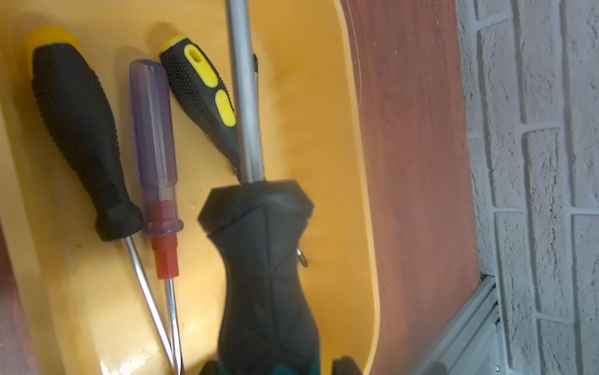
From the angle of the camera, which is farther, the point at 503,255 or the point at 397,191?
the point at 503,255

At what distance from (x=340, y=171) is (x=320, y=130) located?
28 millimetres

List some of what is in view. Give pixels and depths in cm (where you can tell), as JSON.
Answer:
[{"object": "black-handled driver", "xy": [79, 141], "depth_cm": 12.7}, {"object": "teal-and-black screwdriver", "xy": [262, 291]}, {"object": "clear purple driver", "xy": [153, 146]}, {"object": "black-and-yellow driver", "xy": [200, 93], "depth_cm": 16.5}]

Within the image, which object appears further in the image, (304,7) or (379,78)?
(379,78)

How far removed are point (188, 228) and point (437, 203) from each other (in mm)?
331

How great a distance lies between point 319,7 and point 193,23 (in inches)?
2.92

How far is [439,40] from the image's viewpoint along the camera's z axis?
1.361 feet

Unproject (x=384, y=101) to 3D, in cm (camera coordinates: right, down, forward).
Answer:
(8.6, -8.2, 32.8)

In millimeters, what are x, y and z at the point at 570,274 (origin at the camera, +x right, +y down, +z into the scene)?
(379, 114, 459)

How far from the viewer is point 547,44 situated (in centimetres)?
42.1

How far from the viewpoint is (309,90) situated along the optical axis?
7.93 inches

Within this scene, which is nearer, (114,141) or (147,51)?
(114,141)

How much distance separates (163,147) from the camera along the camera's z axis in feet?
0.511

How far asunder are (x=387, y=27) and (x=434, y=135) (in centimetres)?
13.9

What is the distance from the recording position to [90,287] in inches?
5.76

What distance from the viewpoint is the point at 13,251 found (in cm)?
8.3

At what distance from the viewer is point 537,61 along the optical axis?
432 mm

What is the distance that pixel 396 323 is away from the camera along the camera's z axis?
1.104 ft
